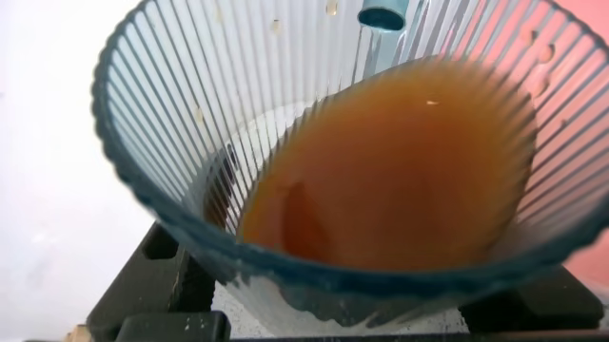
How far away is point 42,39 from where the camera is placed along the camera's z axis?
0.30 meters
